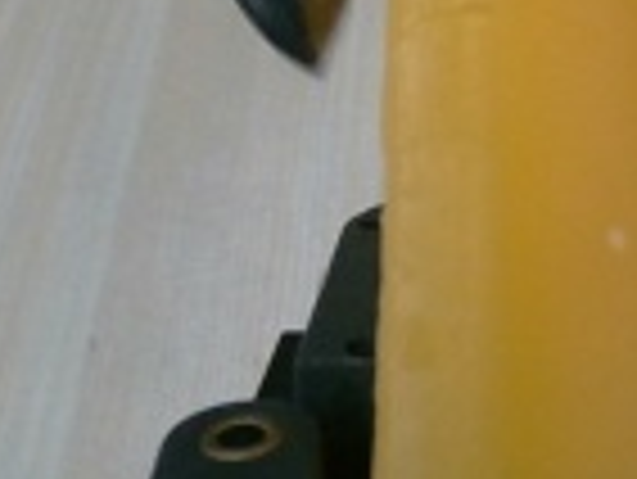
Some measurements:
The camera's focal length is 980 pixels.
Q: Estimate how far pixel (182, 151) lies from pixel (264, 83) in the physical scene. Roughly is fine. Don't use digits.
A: Twenty-nine millimetres
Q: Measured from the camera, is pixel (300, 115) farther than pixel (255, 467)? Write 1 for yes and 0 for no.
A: 1
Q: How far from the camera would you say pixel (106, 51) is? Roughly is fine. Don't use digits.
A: Two hundred eighty-six millimetres
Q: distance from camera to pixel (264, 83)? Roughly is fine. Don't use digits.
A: Two hundred seventy-three millimetres
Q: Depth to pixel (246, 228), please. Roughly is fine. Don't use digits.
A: Two hundred fifty-two millimetres
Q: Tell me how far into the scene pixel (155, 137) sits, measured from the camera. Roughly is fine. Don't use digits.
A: Two hundred sixty-nine millimetres
